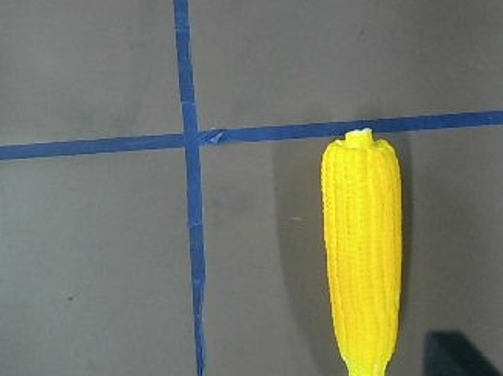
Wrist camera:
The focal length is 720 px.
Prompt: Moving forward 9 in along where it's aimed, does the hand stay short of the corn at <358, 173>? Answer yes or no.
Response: yes

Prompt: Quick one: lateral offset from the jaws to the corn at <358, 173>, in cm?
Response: right 12.1 cm

